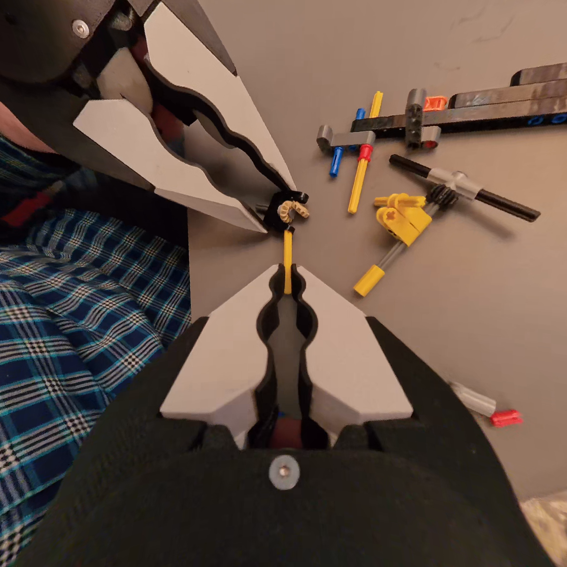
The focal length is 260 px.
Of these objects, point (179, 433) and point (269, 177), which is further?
point (269, 177)

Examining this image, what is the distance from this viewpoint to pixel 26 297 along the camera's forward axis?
0.131 metres

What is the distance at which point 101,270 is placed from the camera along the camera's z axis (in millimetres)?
226

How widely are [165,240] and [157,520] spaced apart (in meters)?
0.240

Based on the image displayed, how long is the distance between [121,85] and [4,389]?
0.493 feet

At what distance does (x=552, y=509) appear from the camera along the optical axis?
0.092 meters

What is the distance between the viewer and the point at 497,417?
0.101 metres

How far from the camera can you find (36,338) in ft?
0.393

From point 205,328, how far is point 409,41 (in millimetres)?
197

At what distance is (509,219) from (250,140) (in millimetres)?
131

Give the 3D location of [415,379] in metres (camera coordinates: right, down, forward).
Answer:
(0.036, 0.027, 0.071)

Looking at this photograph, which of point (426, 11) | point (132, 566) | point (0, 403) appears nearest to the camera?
point (132, 566)

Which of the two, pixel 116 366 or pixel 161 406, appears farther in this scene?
pixel 116 366

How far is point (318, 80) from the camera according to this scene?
0.587 feet

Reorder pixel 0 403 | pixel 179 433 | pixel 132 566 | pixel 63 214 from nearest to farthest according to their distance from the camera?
pixel 132 566
pixel 179 433
pixel 0 403
pixel 63 214

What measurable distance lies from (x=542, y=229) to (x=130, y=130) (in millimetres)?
191

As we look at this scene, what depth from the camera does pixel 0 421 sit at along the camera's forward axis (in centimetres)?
9.5

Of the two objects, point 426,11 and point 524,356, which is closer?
point 524,356

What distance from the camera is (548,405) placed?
99 millimetres

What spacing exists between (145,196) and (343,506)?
0.915 ft

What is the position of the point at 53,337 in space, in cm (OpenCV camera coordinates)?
(-10.9, 2.6, 12.5)

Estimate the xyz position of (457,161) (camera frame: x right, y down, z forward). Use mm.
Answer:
(87, -61, 132)

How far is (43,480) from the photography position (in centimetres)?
9.0
